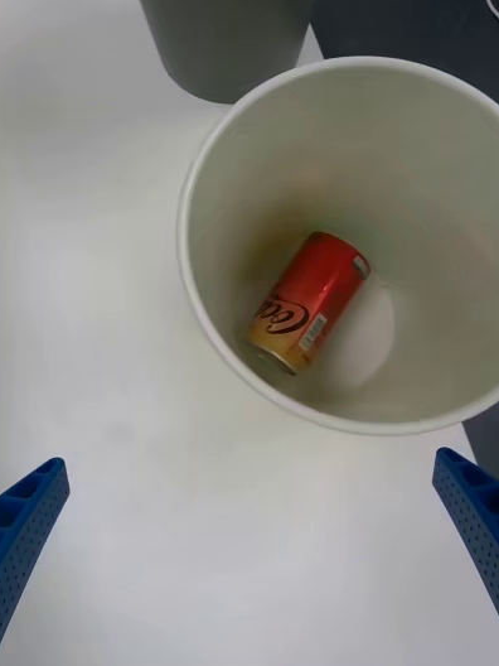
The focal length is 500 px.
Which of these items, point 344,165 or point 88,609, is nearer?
point 344,165

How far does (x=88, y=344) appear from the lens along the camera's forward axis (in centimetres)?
48.1

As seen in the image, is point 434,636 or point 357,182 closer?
point 357,182

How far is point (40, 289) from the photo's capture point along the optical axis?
1.604 feet

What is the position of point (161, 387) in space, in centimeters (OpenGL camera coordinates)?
(-8.4, -5.2, -47.6)

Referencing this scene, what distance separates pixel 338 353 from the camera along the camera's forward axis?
0.476m

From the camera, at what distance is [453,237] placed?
35.8 cm

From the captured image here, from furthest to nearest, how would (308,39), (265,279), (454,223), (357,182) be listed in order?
(308,39) > (265,279) > (357,182) > (454,223)

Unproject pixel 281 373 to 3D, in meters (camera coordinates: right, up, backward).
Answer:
(0.030, -0.038, -0.461)

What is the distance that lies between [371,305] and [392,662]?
0.326 m

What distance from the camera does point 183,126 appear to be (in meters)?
0.529

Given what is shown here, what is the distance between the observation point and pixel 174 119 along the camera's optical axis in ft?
1.740

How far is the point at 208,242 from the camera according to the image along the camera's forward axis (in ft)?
1.035

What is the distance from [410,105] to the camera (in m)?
0.297

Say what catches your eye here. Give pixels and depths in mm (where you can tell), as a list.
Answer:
- green bin (334, 403)
- can (310, 318): 424 mm

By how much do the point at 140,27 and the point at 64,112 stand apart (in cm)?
13.5

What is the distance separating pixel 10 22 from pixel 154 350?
41.2 cm

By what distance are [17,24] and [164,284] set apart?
1.149 feet
